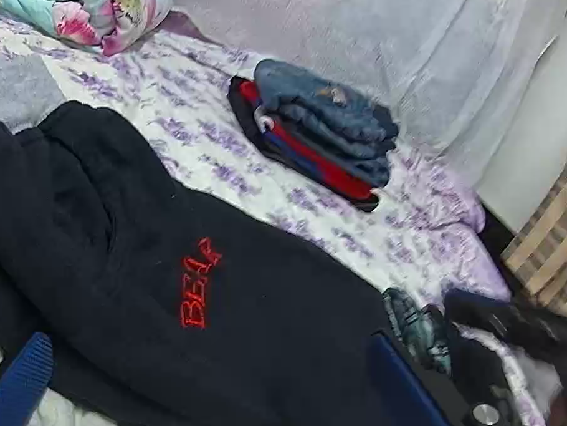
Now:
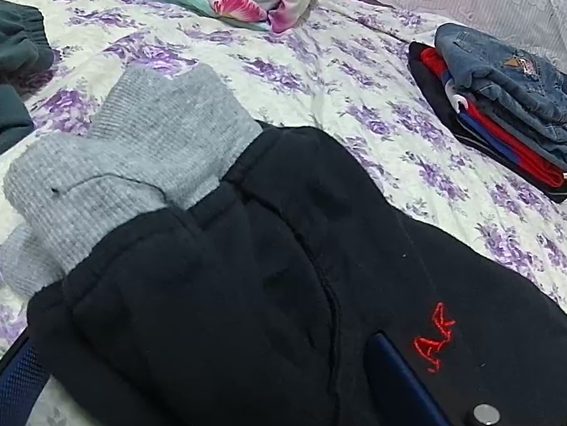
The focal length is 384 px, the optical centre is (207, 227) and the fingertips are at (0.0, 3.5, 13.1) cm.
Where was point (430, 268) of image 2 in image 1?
[198, 216]
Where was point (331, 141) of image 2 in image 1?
[127, 124]
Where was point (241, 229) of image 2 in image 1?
[43, 151]
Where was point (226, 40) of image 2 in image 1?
[61, 56]
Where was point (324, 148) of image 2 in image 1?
[116, 120]
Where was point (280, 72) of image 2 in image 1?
[100, 84]
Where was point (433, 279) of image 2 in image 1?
[201, 222]
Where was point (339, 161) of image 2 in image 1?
[127, 132]
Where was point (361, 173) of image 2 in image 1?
[140, 141]
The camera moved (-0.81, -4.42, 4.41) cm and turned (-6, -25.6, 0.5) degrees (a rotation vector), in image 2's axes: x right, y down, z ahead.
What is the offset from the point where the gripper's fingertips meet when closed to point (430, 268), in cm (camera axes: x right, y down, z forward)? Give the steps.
Same point in image 1: (198, 216)
Lens distortion: large, but it has little effect on this depth
With the camera's turn undone = (198, 216) rotated by (6, 25.6, -0.5) degrees = (381, 171)
Disparity in y = 171 − 268 = -97 px
Pixels from centre = 171 − 227 = -56 px
Depth = (focal length × move down − pixels from centre × move ahead) ÷ disparity = (384 × (-4.42) − (-56) × 4.41) ÷ (-97) = (-1697.28 − (-246.96)) ÷ (-97) = -1450.32 ÷ (-97) = 15.0 cm
Right of the camera ≈ 10.0 cm
Down from the camera ≈ 1.8 cm
From the fingertips = (right, down, depth) − fingertips = (10.0, 1.8, 15.0) − (0.0, 3.5, 13.1) = (10.0, -1.7, 1.9) cm
Is that point where the fingertips would close? no
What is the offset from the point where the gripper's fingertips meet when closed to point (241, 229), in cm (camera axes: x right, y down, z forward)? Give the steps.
Same point in image 1: (43, 151)
Lens distortion: large, but it has little effect on this depth
With the camera's turn undone = (43, 151) rotated by (6, 25.6, -0.5) degrees = (221, 116)
Disparity in y = 116 − 229 = -113 px
Pixels from centre = 116 − 227 = -111 px
Depth = (focal length × move down − pixels from centre × move ahead) ÷ disparity = (384 × (-4.42) − (-111) × 4.41) ÷ (-113) = (-1697.28 − (-489.51)) ÷ (-113) = -1207.77 ÷ (-113) = 10.7 cm
Right of the camera = (x − centre x) × depth ÷ focal length = (241 − 207) × 10.7 ÷ 384 = 0.9 cm
Down from the camera = (y − centre y) × depth ÷ focal length = (229 − 227) × 10.7 ÷ 384 = 0.1 cm
From the fingertips = (right, down, depth) − fingertips = (0.9, 0.1, 10.7) − (0.0, 3.5, 13.1) = (0.9, -3.4, -2.4) cm
Is that point where the fingertips would close? no
